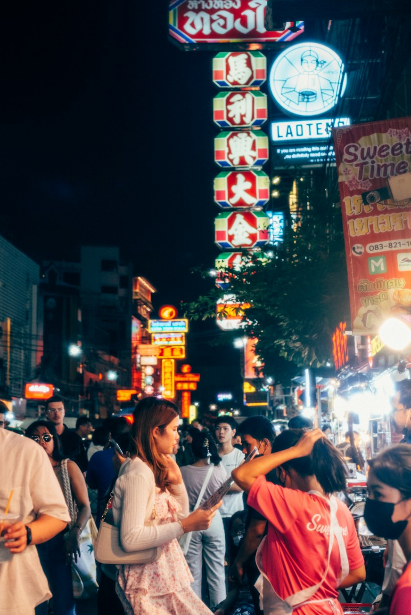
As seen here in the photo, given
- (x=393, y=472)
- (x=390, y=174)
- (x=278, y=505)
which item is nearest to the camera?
(x=393, y=472)

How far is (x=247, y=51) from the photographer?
22.6m

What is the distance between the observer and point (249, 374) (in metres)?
40.1

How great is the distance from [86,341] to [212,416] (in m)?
57.1

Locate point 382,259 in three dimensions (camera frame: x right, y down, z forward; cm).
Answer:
(217, -59, 851)

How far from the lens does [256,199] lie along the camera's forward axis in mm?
22847

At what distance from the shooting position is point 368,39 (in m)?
13.5

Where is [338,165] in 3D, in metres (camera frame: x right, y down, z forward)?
(1.69, -1.80, 8.79)

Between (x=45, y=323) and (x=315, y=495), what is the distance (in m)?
61.5

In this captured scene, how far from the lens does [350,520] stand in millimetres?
3643

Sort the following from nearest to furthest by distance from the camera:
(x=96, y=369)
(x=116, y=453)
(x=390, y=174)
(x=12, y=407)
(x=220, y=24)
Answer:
(x=116, y=453), (x=390, y=174), (x=220, y=24), (x=12, y=407), (x=96, y=369)

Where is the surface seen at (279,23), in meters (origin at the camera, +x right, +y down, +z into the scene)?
(0.70, -2.66, 6.49)

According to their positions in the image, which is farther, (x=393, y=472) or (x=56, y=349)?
(x=56, y=349)

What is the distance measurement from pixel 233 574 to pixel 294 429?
1.05 meters

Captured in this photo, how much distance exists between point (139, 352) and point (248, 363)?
20136mm

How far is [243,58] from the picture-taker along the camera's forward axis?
22682mm

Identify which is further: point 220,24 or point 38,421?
point 220,24

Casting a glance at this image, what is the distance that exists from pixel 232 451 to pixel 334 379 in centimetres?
581

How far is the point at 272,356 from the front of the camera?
71.8 feet

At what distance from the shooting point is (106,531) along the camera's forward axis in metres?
4.10

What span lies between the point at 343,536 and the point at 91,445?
8.46 meters

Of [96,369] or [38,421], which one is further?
[96,369]

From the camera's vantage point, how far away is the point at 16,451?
3.21 m
